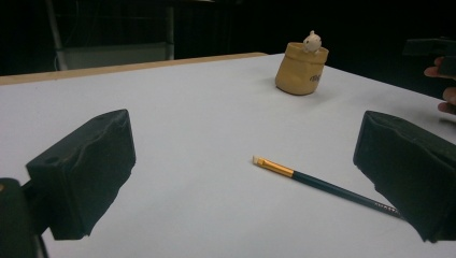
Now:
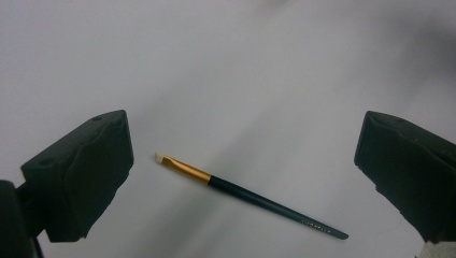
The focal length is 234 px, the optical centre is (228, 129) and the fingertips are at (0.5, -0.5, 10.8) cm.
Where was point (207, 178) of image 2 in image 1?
[290, 173]
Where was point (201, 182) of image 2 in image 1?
[286, 175]
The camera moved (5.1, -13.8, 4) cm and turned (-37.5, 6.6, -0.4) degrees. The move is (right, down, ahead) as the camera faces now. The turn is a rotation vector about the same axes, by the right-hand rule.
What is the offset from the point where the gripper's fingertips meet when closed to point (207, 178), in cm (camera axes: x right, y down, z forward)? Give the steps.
Match in image 1: (290, 173)
Lens distortion: small
Corrected for the turn = (290, 173) rotated by (37.5, -6.6, 0.4) degrees = (266, 12)
Parallax in y = 12 - 178 = -166 px
Pixels from centre = 12 - 129 = -117 px
Depth = (focal length * move down - pixels from centre * move ahead) / parallax = (234 * (-13.8) - (-117) * 4) / (-166) = (-3229.2 - (-468)) / (-166) = -2761.2 / (-166) = 16.6 cm
Right of the camera = (x - centre x) * depth / focal length = (207 - 228) * 16.6 / 234 = -1.5 cm
Down from the camera = (y - centre y) * depth / focal length = (178 - 129) * 16.6 / 234 = 3.5 cm
Offset = (right, down, depth) - fingertips = (-1.5, 3.5, 16.6) - (0.5, -0.5, 10.8) = (-2.0, 4.0, 5.8) cm
Between the fingers? no
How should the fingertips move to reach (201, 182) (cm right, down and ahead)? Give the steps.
Match in image 1: (286, 175)
Lens distortion: small
Corrected for the turn = (286, 175) rotated by (37.5, -6.6, 0.4) degrees = (261, 14)
Parallax in y = 14 - 182 = -168 px
Pixels from centre = 14 - 129 = -115 px
Depth = (focal length * move down - pixels from centre * move ahead) / parallax = (234 * (-13.8) - (-115) * 4) / (-168) = (-3229.2 - (-460)) / (-168) = -2769.2 / (-168) = 16.5 cm
Right of the camera = (x - centre x) * depth / focal length = (201 - 228) * 16.5 / 234 = -1.9 cm
Down from the camera = (y - centre y) * depth / focal length = (182 - 129) * 16.5 / 234 = 3.7 cm
Offset = (right, down, depth) - fingertips = (-1.9, 3.7, 16.5) - (0.5, -0.5, 10.8) = (-2.4, 4.2, 5.7) cm
Between the fingers? no
